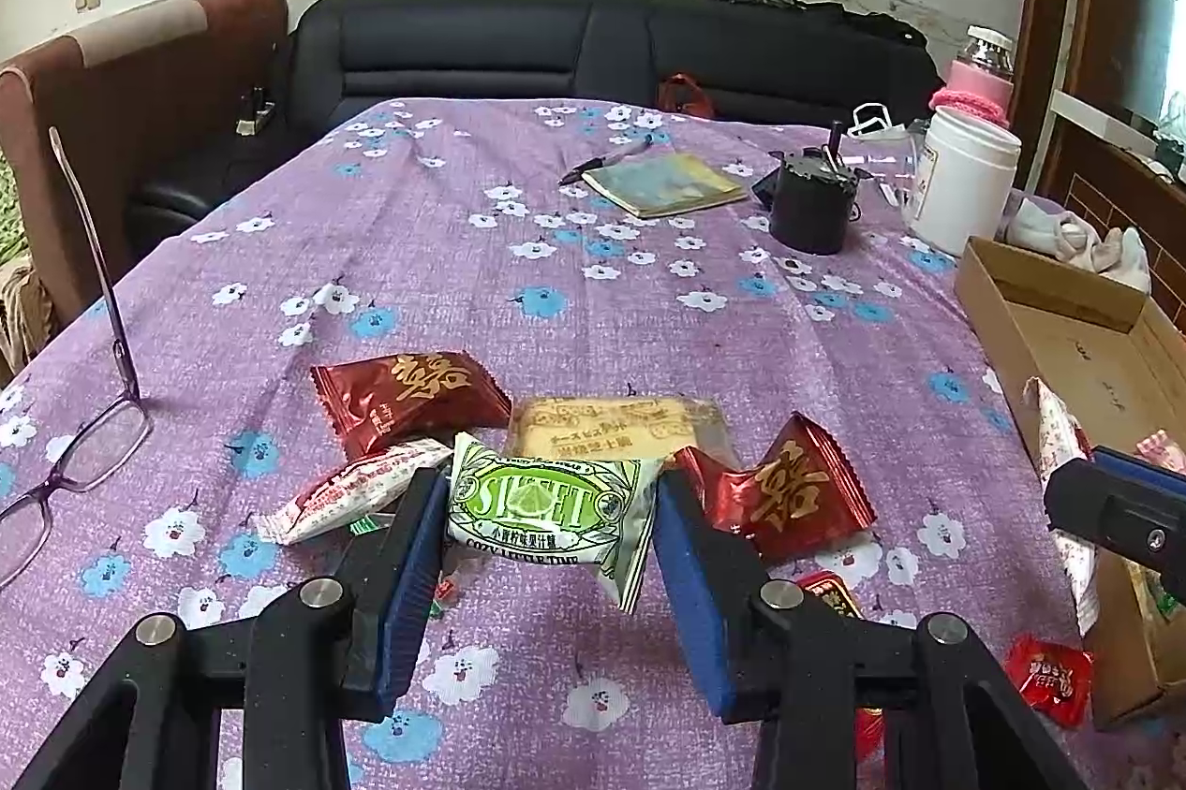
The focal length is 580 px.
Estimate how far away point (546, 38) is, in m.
1.292
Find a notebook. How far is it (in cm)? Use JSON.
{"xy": [665, 183], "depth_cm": 43.0}
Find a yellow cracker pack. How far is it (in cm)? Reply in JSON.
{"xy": [614, 427], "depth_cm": 21.9}
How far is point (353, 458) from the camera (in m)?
0.196
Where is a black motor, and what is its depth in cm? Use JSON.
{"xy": [810, 207], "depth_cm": 35.1}
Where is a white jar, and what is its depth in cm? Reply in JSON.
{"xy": [965, 179], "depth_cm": 34.5}
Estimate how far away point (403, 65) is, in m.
1.349
